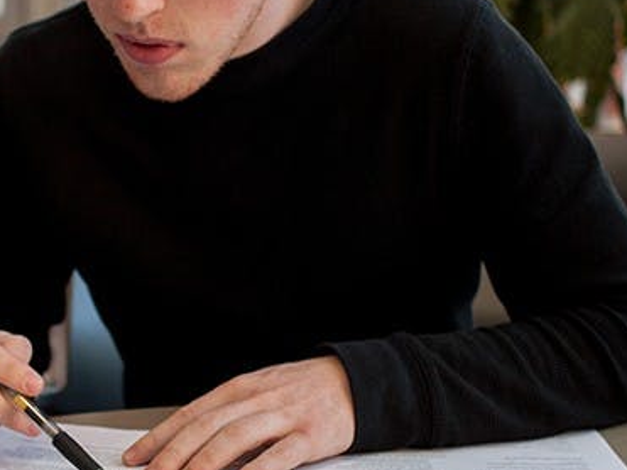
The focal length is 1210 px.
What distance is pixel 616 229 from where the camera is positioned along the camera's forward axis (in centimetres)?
103

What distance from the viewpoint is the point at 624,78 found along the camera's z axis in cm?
442

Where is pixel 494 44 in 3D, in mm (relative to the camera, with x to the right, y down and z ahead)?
(161, -171, 1101)

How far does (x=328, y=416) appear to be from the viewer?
33.0 inches

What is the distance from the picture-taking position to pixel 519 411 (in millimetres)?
905

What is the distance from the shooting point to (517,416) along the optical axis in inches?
35.5

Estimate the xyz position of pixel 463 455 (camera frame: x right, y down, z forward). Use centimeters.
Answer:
(11, 16, 88)

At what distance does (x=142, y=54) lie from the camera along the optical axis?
0.98 m

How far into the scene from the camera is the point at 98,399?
4.59ft

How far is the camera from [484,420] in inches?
35.0

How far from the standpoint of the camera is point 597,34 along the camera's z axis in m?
3.41
